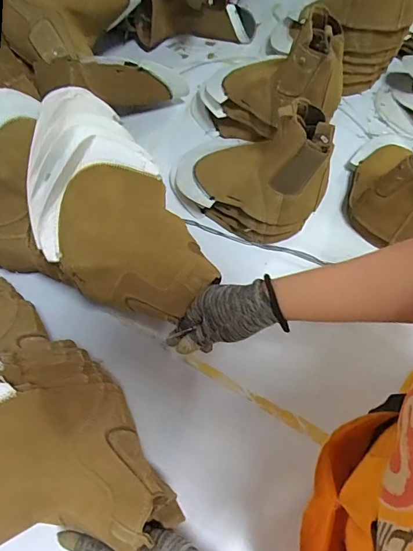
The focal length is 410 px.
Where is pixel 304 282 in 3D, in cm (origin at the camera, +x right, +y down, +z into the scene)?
(10.0, 0.7, 41.4)

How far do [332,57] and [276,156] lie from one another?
176mm

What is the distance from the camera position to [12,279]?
2.061ft

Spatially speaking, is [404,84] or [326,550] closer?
[326,550]

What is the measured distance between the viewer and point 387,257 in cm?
36.6

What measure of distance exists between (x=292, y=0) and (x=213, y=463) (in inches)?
41.46

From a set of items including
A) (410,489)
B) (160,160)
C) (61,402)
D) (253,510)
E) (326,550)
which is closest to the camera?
(410,489)

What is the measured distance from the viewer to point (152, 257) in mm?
508

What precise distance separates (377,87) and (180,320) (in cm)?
67.4

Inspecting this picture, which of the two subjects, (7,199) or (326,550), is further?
(7,199)

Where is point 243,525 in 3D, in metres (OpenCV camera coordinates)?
(0.046, 0.310, 0.507)

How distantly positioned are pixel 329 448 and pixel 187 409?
217mm

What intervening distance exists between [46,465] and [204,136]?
0.61 m

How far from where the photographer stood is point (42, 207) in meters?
0.47

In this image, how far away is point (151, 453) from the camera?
21.21 inches

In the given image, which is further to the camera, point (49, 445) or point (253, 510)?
point (253, 510)

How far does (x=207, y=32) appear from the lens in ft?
2.97

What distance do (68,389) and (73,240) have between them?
0.552ft

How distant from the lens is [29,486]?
39.6 cm

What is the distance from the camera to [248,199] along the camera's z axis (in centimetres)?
61.1

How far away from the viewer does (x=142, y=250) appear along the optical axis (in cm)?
50.6

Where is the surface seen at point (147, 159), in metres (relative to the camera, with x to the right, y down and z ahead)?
(-0.079, -0.155, 0.546)

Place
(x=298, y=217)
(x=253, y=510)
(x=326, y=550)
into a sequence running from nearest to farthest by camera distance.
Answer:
(x=326, y=550), (x=253, y=510), (x=298, y=217)
